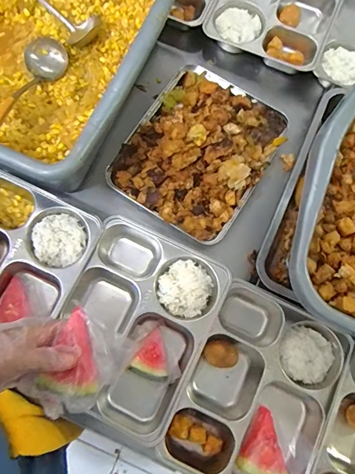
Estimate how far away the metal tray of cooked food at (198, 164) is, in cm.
65.5
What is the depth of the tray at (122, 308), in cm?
58.5
